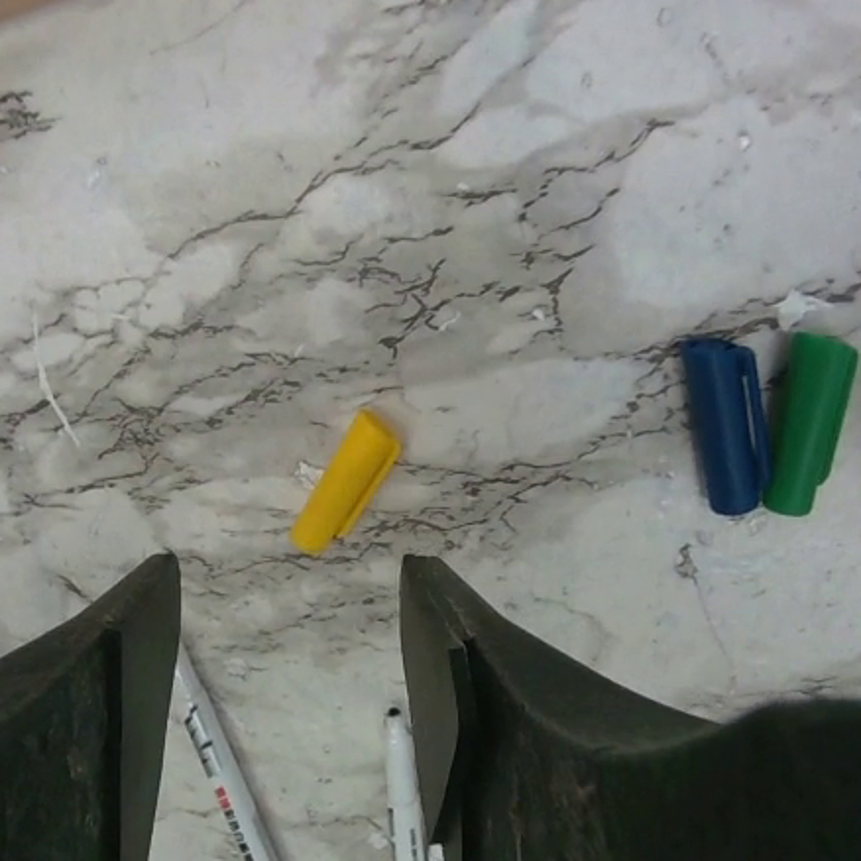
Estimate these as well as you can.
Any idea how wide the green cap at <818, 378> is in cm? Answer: 1.3
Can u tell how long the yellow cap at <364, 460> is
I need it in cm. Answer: 4.1
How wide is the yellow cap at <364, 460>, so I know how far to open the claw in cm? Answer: 1.4
